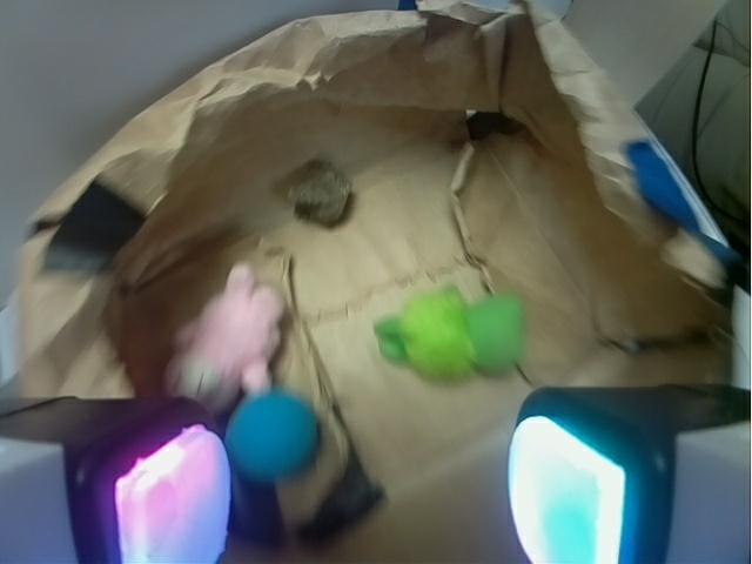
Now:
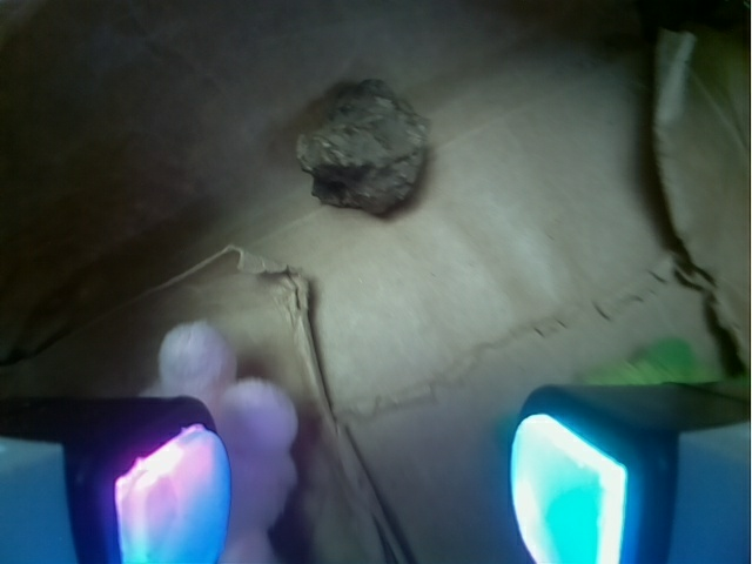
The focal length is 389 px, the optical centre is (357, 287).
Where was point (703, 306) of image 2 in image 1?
[479, 275]
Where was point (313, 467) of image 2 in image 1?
[287, 343]
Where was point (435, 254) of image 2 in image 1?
[353, 246]
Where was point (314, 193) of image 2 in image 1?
[295, 213]
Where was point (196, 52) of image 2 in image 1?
[246, 149]
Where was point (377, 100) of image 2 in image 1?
[327, 173]
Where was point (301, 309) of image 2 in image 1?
[285, 269]
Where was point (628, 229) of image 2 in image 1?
[447, 239]
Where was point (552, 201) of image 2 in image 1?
[412, 223]
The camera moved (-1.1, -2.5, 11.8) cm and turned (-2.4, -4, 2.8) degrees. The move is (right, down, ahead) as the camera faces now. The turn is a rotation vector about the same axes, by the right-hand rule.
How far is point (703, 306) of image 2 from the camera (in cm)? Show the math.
Match in image 1: (479, 275)
Lens distortion: too large to triangulate
Depth by eye ≈ 10.2 cm
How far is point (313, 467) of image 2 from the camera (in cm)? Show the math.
Match in image 1: (287, 343)
Lens distortion: small
Without the rotation = (287, 343) rotated by (2.4, 4, -2.8) degrees = (317, 329)
Disparity in y = 329 - 467 = -138 px
Pixels from centre = 329 - 287 = 42 px
Depth = (focal length * move down - pixels from centre * move ahead) / disparity = (389 * (-2.5) - 42 * 11.8) / (-138) = (-972.5 - 495.6) / (-138) = -1468.1 / (-138) = 10.6 cm
